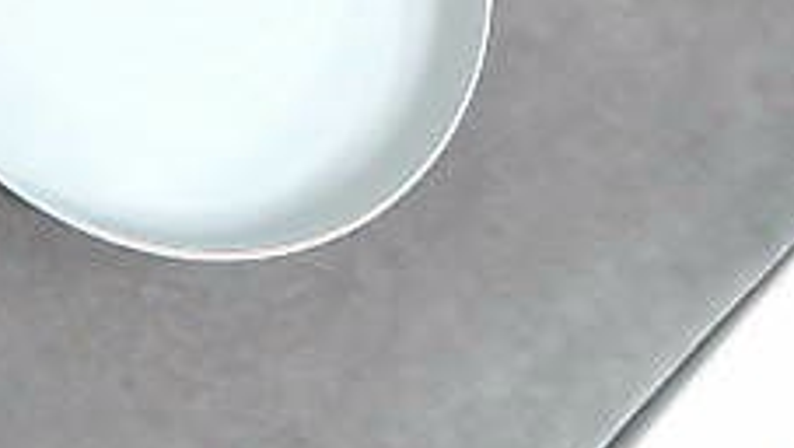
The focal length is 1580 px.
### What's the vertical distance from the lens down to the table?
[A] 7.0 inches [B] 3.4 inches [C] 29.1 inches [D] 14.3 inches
D

